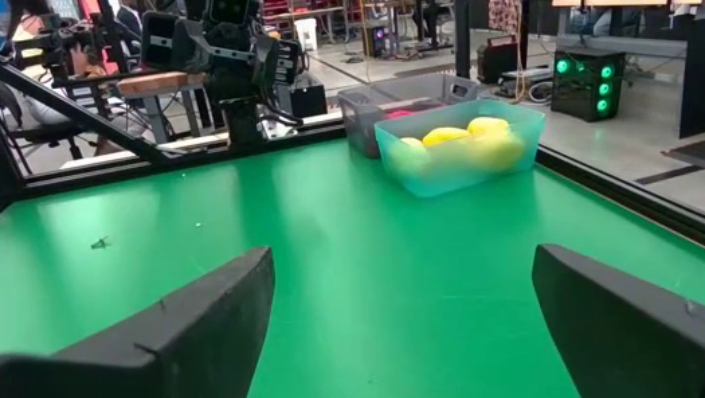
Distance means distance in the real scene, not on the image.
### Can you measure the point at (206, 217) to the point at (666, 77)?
The distance is about 3744 millimetres.

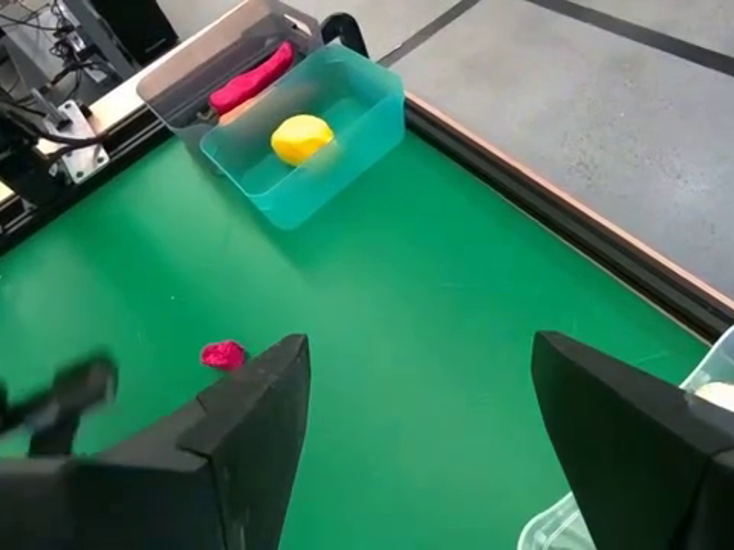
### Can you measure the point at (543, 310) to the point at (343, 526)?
The distance is about 219 millimetres.

